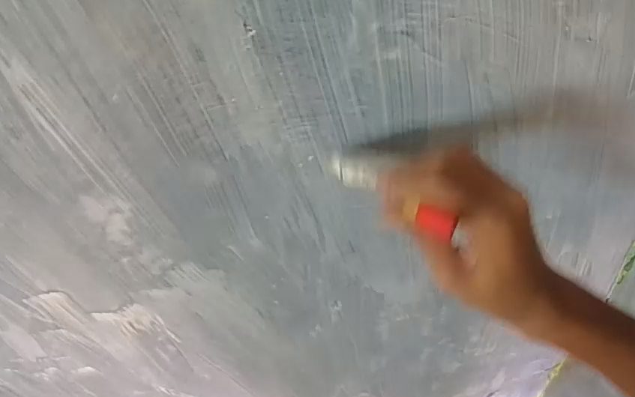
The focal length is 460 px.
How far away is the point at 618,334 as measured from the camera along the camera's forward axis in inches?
10.30

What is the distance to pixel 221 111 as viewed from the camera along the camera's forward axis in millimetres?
352

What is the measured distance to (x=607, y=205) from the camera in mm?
476

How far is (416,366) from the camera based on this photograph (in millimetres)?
720

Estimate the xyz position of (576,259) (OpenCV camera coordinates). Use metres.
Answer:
(0.348, 0.066, 0.548)

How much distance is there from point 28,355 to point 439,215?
0.62 m

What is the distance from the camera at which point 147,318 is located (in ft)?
1.73

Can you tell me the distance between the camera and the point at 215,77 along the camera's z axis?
13.03 inches

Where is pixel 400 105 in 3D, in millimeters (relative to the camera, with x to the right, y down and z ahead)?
(67, -78, 370)

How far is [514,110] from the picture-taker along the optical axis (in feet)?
1.24

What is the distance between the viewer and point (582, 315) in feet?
0.88

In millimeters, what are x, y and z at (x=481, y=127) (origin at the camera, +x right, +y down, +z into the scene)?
(144, -68, 391)

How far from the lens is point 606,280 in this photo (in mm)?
588
